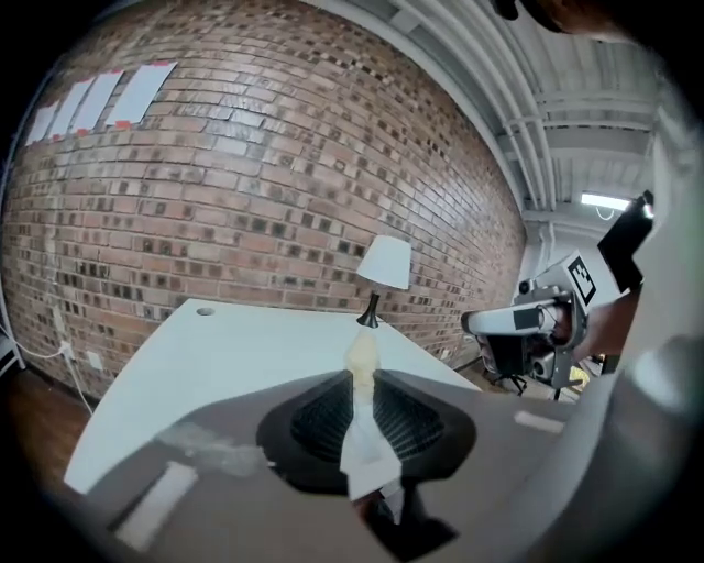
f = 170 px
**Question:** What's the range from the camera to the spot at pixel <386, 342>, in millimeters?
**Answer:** Roughly 570 mm.

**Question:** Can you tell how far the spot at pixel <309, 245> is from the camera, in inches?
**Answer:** Roughly 23.9 in.

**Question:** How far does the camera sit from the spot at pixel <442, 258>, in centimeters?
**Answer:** Roughly 100.8 cm.

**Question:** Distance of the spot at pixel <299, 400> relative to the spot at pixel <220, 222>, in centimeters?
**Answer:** Roughly 62.8 cm.

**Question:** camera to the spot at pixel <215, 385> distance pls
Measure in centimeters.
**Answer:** Roughly 20.7 cm.

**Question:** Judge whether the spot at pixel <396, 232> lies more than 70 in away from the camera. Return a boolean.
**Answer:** False

